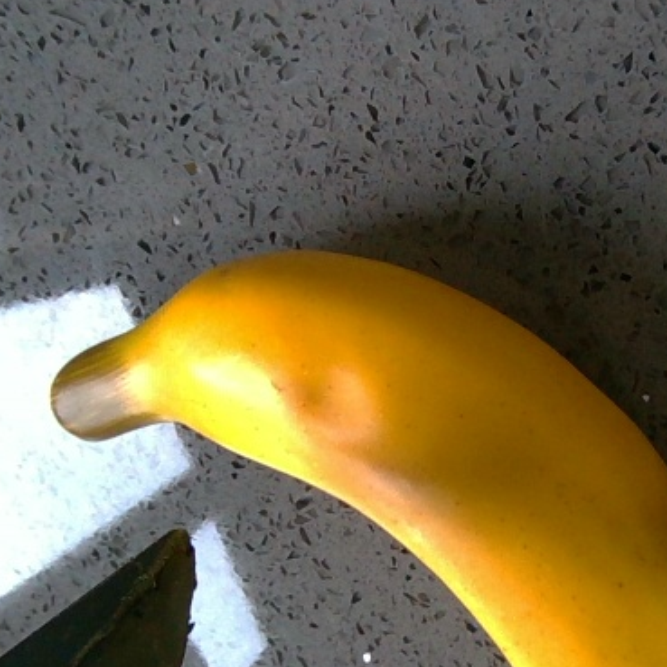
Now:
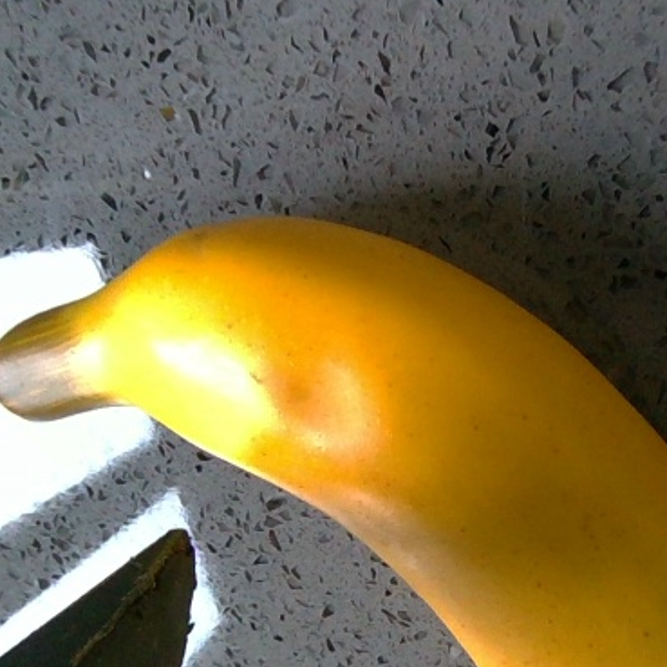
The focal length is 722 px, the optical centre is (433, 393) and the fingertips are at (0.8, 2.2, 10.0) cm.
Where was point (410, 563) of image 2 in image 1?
[416, 537]
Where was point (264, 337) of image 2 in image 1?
[282, 352]
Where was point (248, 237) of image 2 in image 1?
[264, 270]
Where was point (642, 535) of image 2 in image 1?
[610, 499]
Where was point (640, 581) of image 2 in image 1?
[611, 538]
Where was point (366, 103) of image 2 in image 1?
[359, 148]
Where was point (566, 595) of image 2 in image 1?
[549, 554]
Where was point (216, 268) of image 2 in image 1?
[239, 298]
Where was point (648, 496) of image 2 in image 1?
[615, 468]
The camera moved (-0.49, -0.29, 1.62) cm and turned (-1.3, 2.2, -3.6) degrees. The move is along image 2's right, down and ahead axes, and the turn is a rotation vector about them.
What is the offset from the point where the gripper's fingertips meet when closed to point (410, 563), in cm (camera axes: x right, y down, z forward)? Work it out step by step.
Same point in image 1: (416, 537)
Lens distortion: small
With the camera's turn undone = (416, 537) rotated by (1.3, -2.2, 3.6) degrees = (380, 518)
Shift in y = 518 - 563 = -45 px
Pixels from centre = 518 - 393 = 125 px
Depth = (focal length · move down - pixels from centre · move ahead) / shift = (722 · (-0.29) - 125 · 1.62) / (-45) = (-209.38 - 202.5) / (-45) = -411.88 / (-45) = 9.2 cm
Right of the camera = (x - centre x) · depth / focal length = (410 - 433) · 9.2 / 722 = -0.3 cm
Down from the camera = (y - centre y) · depth / focal length = (563 - 393) · 9.2 / 722 = 2.2 cm
Offset = (right, down, depth) - fingertips = (-0.3, 2.2, 9.2) - (0.8, 2.2, 10.0) = (-1.1, 0.0, -0.8) cm
Between the fingers? yes
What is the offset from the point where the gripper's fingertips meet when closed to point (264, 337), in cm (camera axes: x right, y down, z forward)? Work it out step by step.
Same point in image 1: (282, 352)
Lens distortion: small
With the camera's turn undone = (282, 352) rotated by (1.3, -2.2, 3.6) degrees = (256, 325)
Shift in y = 325 - 337 = -12 px
Pixels from centre = 325 - 393 = -68 px
Depth = (focal length · move down - pixels from centre · move ahead) / shift = (722 · (-0.29) - (-68) · 1.62) / (-12) = (-209.38 - (-110.16)) / (-12) = -99.22 / (-12) = 8.3 cm
Right of the camera = (x - centre x) · depth / focal length = (264 - 433) · 8.3 / 722 = -1.9 cm
Down from the camera = (y - centre y) · depth / focal length = (337 - 393) · 8.3 / 722 = -0.6 cm
Offset = (right, down, depth) - fingertips = (-1.9, -0.6, 8.3) - (0.8, 2.2, 10.0) = (-2.7, -2.8, -1.7) cm
Between the fingers? no
